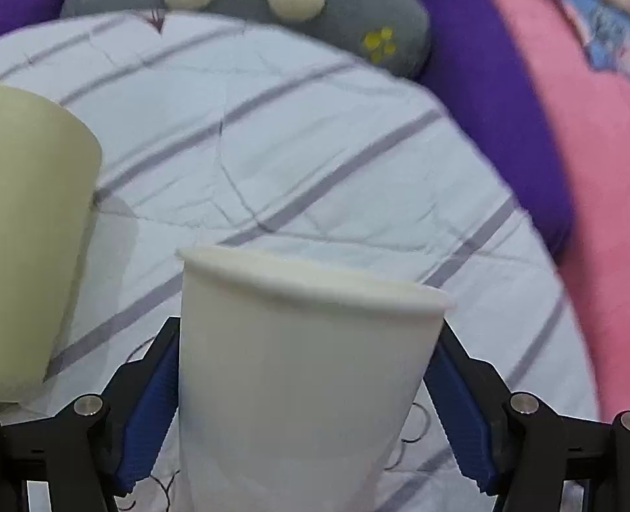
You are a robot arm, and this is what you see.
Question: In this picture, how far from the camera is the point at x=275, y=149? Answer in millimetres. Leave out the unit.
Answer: 187

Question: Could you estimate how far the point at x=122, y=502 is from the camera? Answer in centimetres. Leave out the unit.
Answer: 11.9

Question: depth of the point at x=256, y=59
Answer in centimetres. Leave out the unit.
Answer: 21.0

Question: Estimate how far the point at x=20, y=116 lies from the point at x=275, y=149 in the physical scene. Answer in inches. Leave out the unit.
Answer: 4.6

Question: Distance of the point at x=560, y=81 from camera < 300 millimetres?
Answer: no

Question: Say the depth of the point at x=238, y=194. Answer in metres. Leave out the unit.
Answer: 0.176

